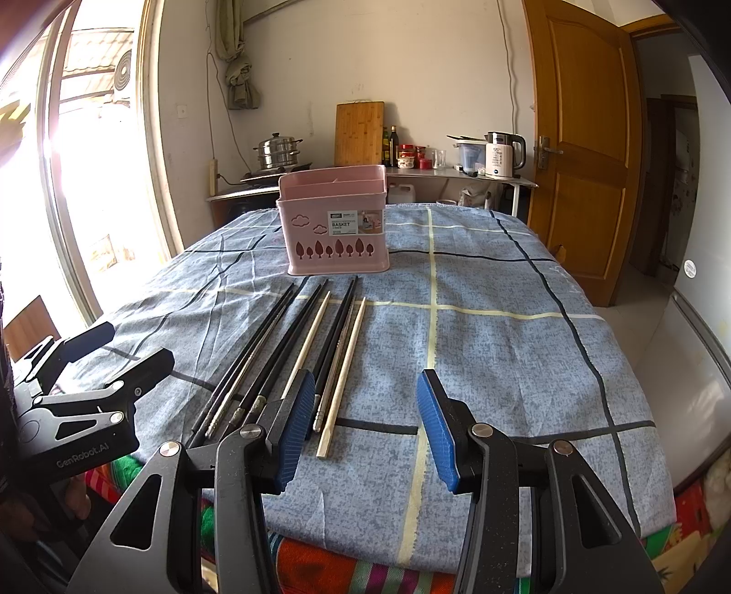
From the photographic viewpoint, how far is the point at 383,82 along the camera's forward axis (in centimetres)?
132.9

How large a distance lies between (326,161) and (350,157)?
195 mm

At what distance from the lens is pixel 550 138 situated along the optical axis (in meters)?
1.006

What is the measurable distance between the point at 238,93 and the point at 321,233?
1.877m

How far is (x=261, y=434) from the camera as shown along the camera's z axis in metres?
0.074

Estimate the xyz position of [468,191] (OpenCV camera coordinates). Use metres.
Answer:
(0.585, -0.651, 1.412)

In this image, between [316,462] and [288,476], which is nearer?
[288,476]

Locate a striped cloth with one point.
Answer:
(357, 567)

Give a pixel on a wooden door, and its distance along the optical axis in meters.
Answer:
(580, 151), 0.981 meters

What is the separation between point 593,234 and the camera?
1.203m

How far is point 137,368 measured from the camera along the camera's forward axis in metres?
0.117

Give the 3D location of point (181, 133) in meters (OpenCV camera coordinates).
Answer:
(-1.030, -0.983, 1.111)

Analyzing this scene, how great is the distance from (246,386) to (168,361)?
0.094 meters

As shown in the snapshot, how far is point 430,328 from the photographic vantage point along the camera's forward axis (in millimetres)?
271

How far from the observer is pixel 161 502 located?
42 mm

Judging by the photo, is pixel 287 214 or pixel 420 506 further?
pixel 287 214

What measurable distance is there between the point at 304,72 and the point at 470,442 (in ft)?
6.866

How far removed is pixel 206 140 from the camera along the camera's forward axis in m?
1.293

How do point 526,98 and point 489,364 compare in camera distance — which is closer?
point 489,364
